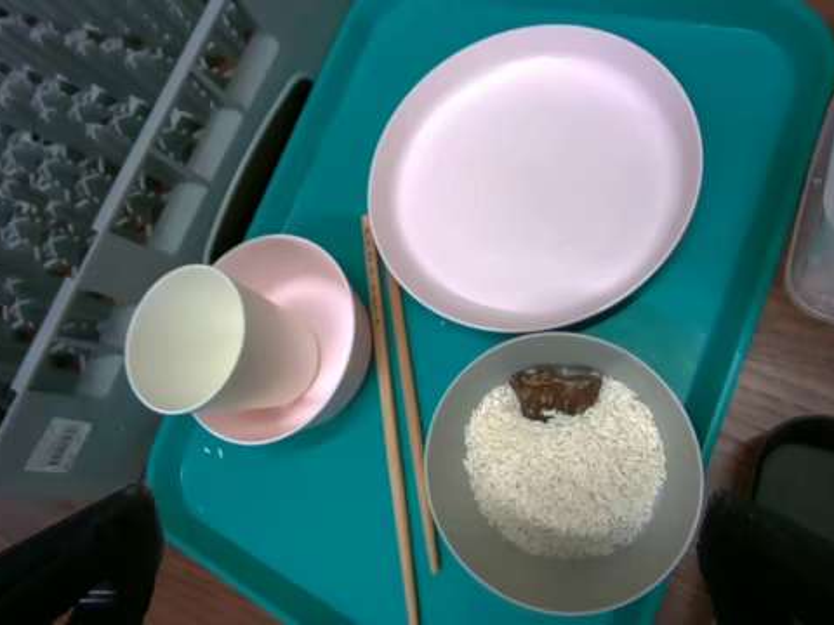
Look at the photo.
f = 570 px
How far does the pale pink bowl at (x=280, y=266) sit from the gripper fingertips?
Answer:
27.2 cm
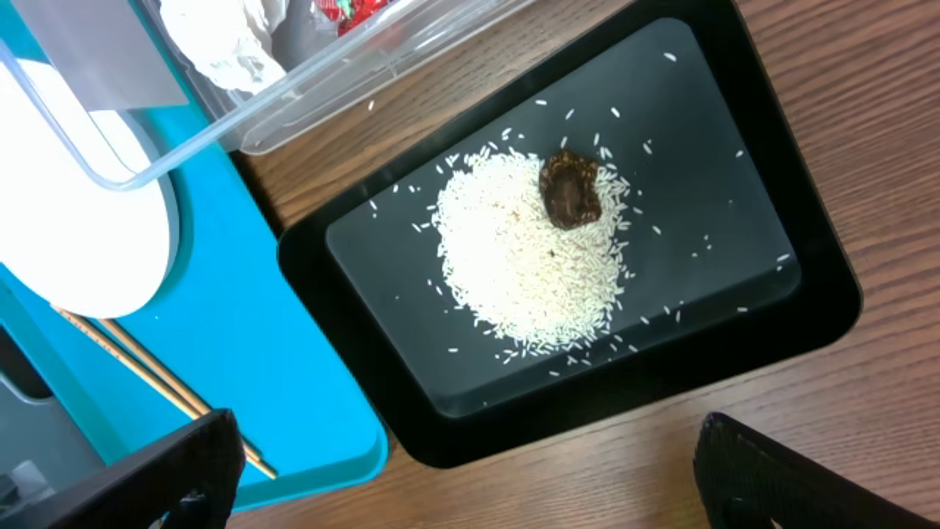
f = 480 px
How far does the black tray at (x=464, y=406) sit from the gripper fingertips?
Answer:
25.7 cm
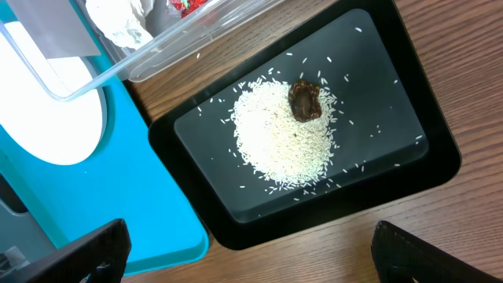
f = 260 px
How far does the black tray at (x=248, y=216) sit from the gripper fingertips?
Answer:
25.6 cm
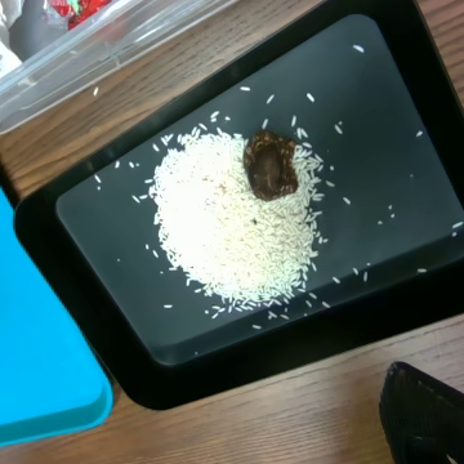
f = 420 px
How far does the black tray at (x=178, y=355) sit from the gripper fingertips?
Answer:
25.6 cm
